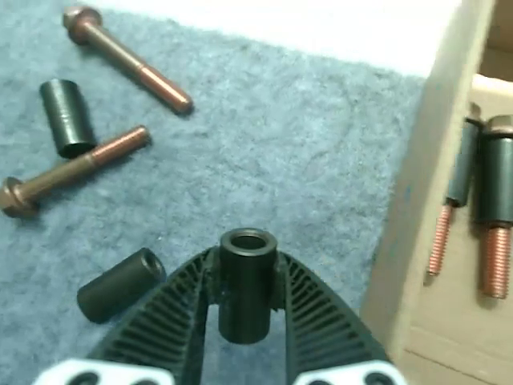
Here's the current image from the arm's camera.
Input: Any idea how wide the black sleeve is? (in mm)
Output: around 18 mm
Input: length the black sleeve please
(in mm)
Output: around 39 mm
Input: What is the distance between the camera and the black sleeve? (in mm)
Output: around 116 mm
